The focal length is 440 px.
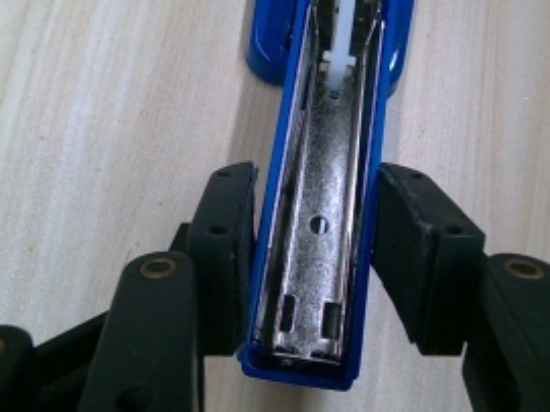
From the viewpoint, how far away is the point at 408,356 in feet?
0.411

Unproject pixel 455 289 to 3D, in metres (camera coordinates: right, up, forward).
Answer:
(0.030, -0.014, 0.073)

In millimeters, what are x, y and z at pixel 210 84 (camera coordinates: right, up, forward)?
(-20, 38, 138)

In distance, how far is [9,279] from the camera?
0.395 feet

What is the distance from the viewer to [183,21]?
14.2 centimetres

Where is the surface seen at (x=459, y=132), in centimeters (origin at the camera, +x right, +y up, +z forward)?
(6.1, 2.4, 14.2)

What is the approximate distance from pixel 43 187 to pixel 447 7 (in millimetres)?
145

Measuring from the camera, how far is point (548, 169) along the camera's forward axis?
0.142 m

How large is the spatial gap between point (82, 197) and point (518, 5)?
16.3 cm

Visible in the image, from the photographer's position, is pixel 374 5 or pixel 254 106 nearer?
pixel 374 5

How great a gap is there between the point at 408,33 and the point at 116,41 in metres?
0.092

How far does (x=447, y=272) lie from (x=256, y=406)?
72 mm

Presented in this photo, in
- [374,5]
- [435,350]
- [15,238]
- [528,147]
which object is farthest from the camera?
[528,147]

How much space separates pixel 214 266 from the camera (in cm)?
7.5

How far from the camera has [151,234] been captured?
12.6 centimetres

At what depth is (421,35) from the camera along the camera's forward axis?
5.86 inches

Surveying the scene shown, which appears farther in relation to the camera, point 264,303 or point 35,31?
point 35,31

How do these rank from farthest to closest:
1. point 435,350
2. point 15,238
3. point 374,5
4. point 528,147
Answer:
1. point 528,147
2. point 15,238
3. point 374,5
4. point 435,350

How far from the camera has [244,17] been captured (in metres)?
0.144

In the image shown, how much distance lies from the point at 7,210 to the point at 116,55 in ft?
0.183

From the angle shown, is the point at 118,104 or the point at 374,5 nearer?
the point at 374,5

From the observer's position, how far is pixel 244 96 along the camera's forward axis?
0.138 m

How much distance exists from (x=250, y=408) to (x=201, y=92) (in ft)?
0.305
